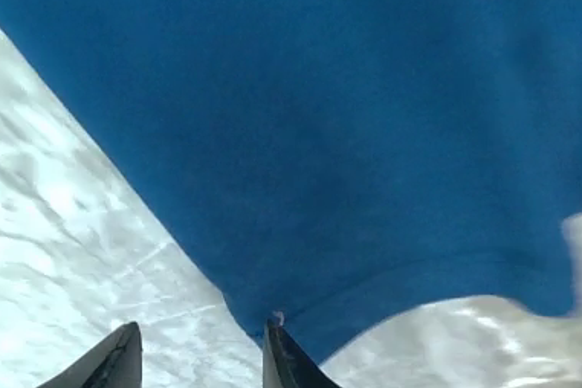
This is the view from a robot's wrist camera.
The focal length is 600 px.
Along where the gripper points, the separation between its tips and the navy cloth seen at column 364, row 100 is 5 cm.
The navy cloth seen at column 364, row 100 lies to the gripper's right.
